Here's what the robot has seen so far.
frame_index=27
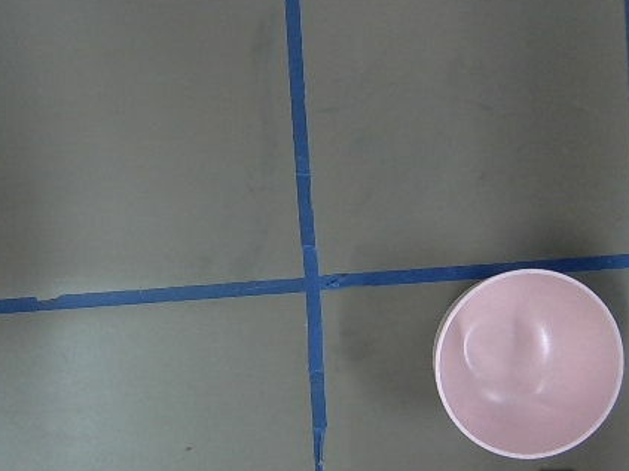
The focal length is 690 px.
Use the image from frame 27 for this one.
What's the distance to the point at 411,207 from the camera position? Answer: 480 millimetres
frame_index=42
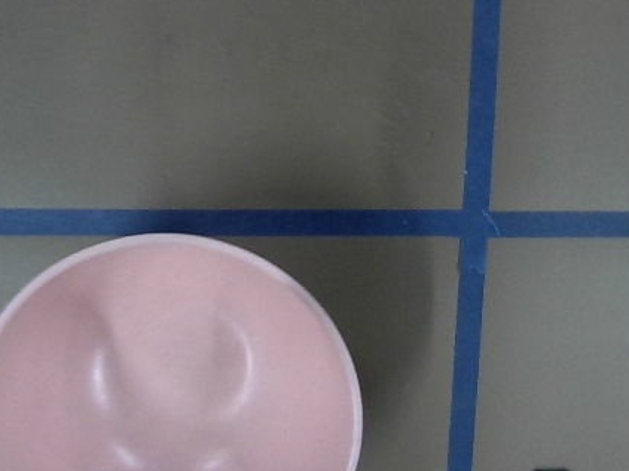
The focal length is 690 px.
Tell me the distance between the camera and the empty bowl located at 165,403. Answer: 257 millimetres
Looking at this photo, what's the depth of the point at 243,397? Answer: 255 millimetres
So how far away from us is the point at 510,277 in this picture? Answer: 263 millimetres
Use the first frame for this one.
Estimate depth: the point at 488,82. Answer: 481 millimetres
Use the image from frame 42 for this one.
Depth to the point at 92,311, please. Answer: 242 millimetres
